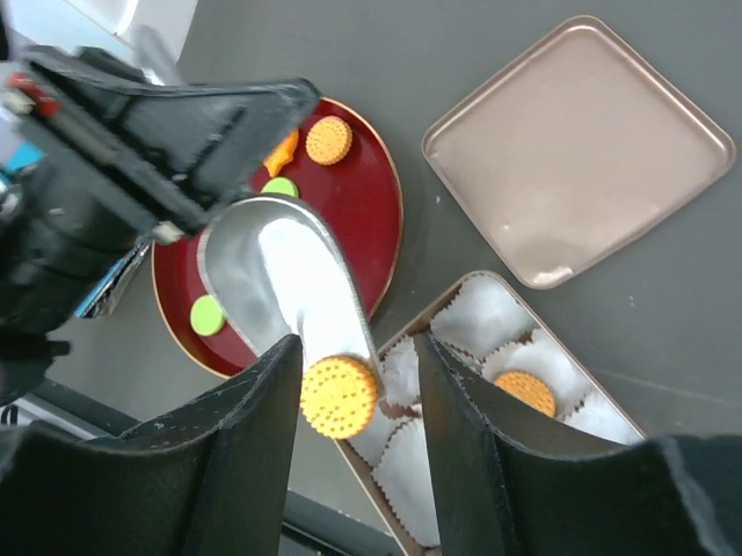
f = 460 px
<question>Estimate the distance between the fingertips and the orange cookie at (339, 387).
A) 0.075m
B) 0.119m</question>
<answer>B</answer>
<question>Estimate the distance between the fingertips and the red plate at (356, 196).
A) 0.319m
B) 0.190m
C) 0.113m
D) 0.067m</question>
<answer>A</answer>
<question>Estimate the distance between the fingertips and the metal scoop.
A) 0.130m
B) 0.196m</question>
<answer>A</answer>
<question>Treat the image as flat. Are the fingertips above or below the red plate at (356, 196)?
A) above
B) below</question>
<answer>B</answer>
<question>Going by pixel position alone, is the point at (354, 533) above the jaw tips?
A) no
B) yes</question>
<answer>A</answer>
